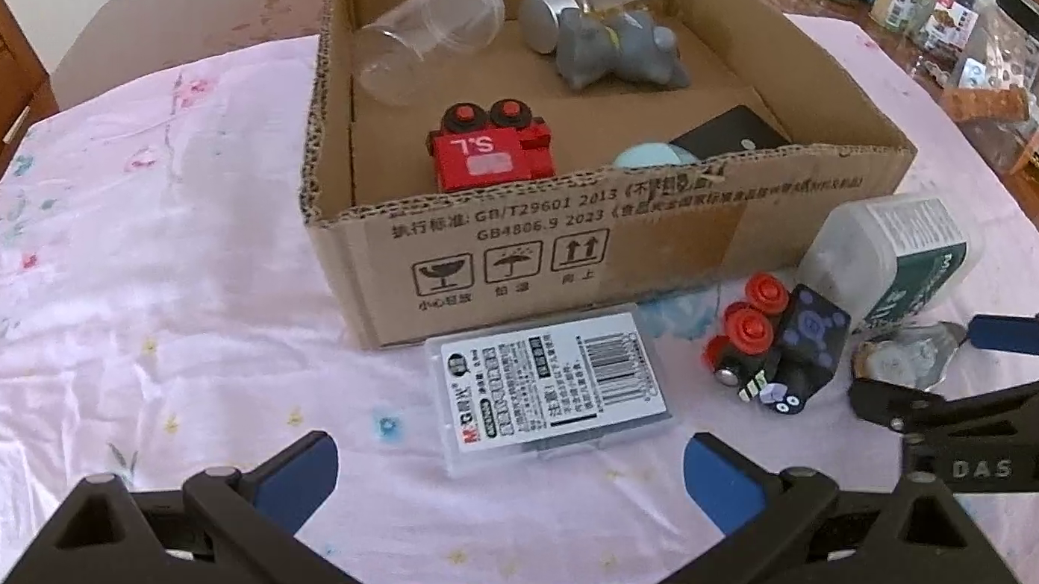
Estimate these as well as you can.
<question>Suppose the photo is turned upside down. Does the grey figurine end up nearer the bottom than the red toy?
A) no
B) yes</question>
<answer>B) yes</answer>
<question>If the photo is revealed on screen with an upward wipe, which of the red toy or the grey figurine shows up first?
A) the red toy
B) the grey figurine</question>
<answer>A) the red toy</answer>
